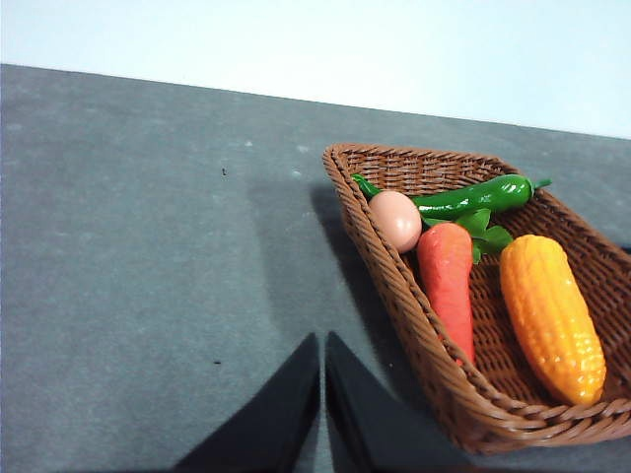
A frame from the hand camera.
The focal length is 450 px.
> To keep the carrot from colliding with the orange-yellow corn, which sideways direction in the image should it not be moved, left or right?
right
> With a dark bar growing down from the image's top, would the carrot stay uncovered longer than the orange-yellow corn?
no
> Moving straight at a fixed speed, which of the orange-yellow corn or the green chili pepper at pixel [509, 191] would take the camera more seconds to touch?
the green chili pepper
> Suppose the carrot gets towed away from the orange-yellow corn. Which side of the carrot is at the front, right or left?
left
